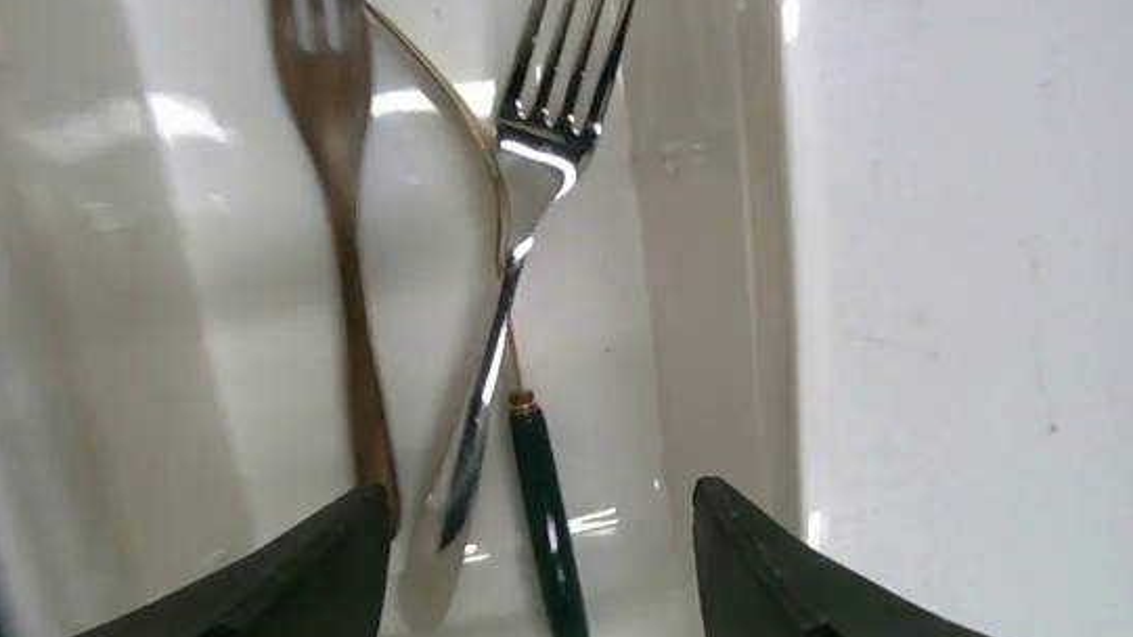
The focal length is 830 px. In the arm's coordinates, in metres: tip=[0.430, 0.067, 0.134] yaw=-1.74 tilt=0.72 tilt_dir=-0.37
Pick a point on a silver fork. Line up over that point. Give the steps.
Silver fork: pixel (545, 139)
Where the gripper would land: (499, 409)
Offset right in the image ≈ 0.013 m
Offset up in the image ≈ 0.072 m
Image right, in the arm's axes = (cos(yaw), sin(yaw)) = (cos(-1.74), sin(-1.74)) = (-0.168, -0.986)
Image up, in the arm's axes = (-sin(yaw), cos(yaw)) = (0.986, -0.168)
Move = offset right · image right + offset up · image up = 0.013 · (-0.168, -0.986) + 0.072 · (0.986, -0.168) = (0.069, -0.025) m
Goal = tip + move = (0.430, 0.067) + (0.069, -0.025) = (0.499, 0.042) m
Length of the move = √(0.069² + (-0.025)²) = 0.073 m
Lined up before moving (within 0.02 m)? 0.073 ≥ 0.02, so no
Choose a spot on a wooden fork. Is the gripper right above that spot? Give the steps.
Wooden fork: pixel (336, 156)
Where the gripper would land: (499, 409)
Offset right in the image ≈ -0.040 m
Offset up in the image ≈ 0.069 m
Image right, in the arm's axes = (cos(yaw), sin(yaw)) = (cos(-1.74), sin(-1.74)) = (-0.168, -0.986)
Image up, in the arm's axes = (-sin(yaw), cos(yaw)) = (0.986, -0.168)
Move = offset right · image right + offset up · image up = -0.040 · (-0.168, -0.986) + 0.069 · (0.986, -0.168) = (0.075, 0.028) m
Goal = tip + move = (0.430, 0.067) + (0.075, 0.028) = (0.505, 0.095) m
Length of the move = √(0.075² + 0.028²) = 0.080 m
Lined up (within 0.02 m)? 0.080 ≥ 0.02, so no
